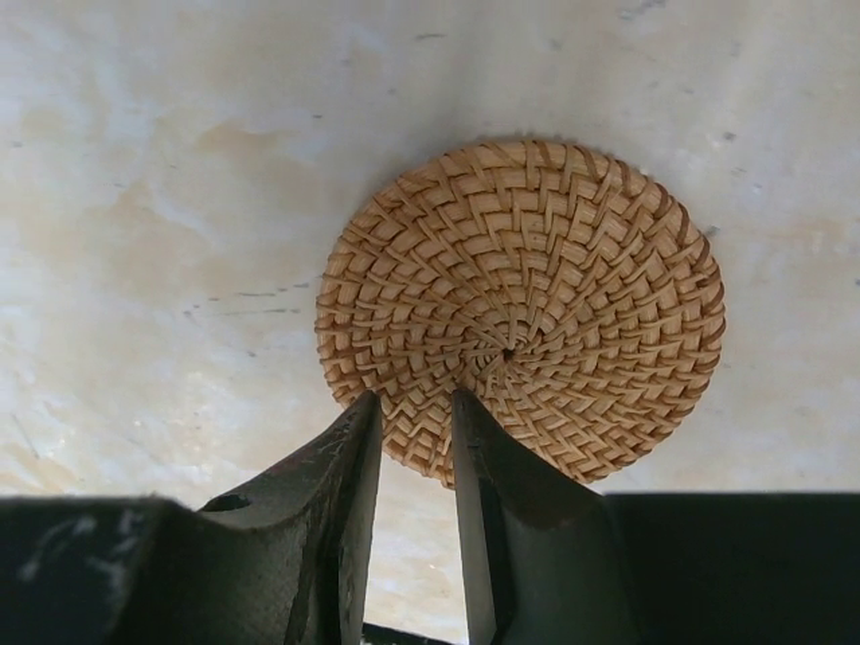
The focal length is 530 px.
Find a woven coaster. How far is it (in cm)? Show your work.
Location: (530, 274)
Edges: (317, 318), (723, 306)
Apparent size = √((723 − 317)² + (318 − 306)²) = 406 px
Real size ≈ 10.5 cm
Distance from the camera = focal length × real size / apparent size = 530 × 10.5 / 406 = 13.7 cm
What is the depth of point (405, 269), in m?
0.14
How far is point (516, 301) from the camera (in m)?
0.14
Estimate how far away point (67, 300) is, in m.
0.15
